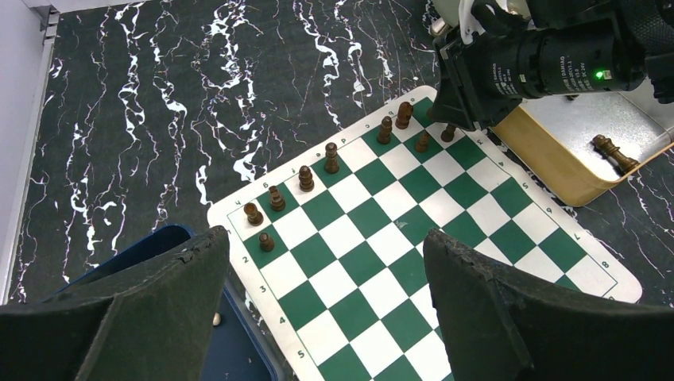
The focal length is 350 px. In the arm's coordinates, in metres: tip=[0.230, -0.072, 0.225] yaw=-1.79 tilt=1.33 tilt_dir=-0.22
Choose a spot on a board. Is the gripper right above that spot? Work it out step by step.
Board: at (335, 286)
Where the gripper would land: (328, 305)
Error right in the image ≈ 0.008 m
Error up in the image ≈ 0.019 m
Image right, in the arm's axes = (cos(yaw), sin(yaw)) = (cos(-1.79), sin(-1.79)) = (-0.217, -0.976)
Image up, in the arm's axes = (-sin(yaw), cos(yaw)) = (0.976, -0.217)
Move = error right · image right + error up · image up = 0.008 · (-0.217, -0.976) + 0.019 · (0.976, -0.217) = (0.017, -0.012) m
Target = tip + move = (0.230, -0.072) + (0.017, -0.012) = (0.247, -0.084) m
Distance to move = √(0.017² + (-0.012)²) = 0.021 m
Lined up (within 0.02 m)? 0.021 ≥ 0.02, so no
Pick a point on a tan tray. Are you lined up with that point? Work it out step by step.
Tan tray: at (563, 172)
Where the gripper would land: (328, 305)
Error right in the image ≈ 0.253 m
Error up in the image ≈ 0.130 m
Image right, in the arm's axes = (cos(yaw), sin(yaw)) = (cos(-1.79), sin(-1.79)) = (-0.217, -0.976)
Image up, in the arm's axes = (-sin(yaw), cos(yaw)) = (0.976, -0.217)
Move = error right · image right + error up · image up = 0.253 · (-0.217, -0.976) + 0.130 · (0.976, -0.217) = (0.072, -0.275) m
Target = tip + move = (0.230, -0.072) + (0.072, -0.275) = (0.302, -0.347) m
Distance to move = √(0.072² + (-0.275)²) = 0.284 m
Lined up (within 0.02 m)? 0.284 ≥ 0.02, so no
